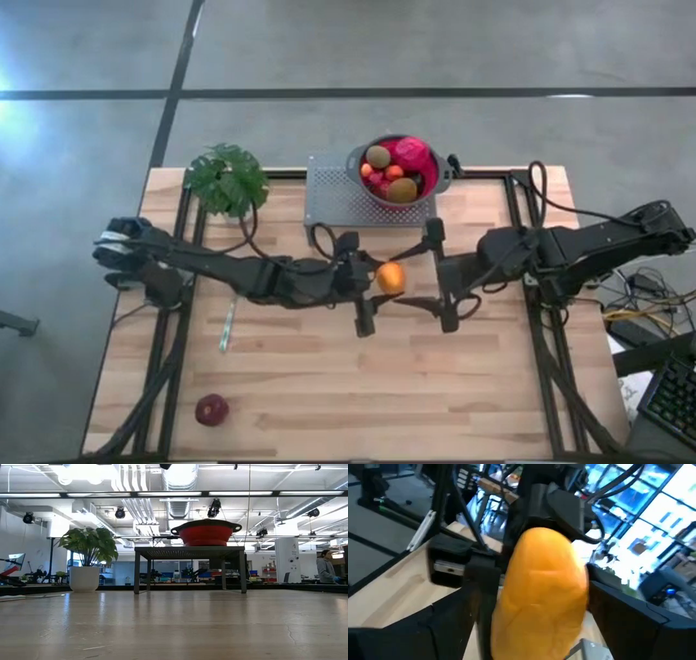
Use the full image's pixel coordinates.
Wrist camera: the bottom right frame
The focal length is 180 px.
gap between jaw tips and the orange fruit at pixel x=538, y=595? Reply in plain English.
Straight-line range from the fingertips to the orange fruit at pixel x=538, y=595: 0.019 m.
